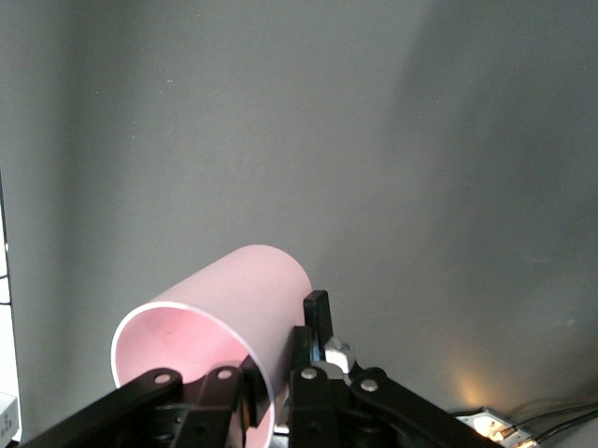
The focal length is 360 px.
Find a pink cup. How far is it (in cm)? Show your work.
Position in the image: (237, 308)
Edges: (132, 309), (287, 355)
Size in the image = sqrt((287 - 132)^2 + (355 - 309)^2) = 162 px
Real size: about 6.3 cm
Distance from the camera = focal length * real size / size in the image = 360 * 6.3 / 162 = 14.0 cm
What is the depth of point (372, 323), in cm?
64.4
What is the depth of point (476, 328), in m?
0.626
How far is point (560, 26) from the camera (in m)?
0.407
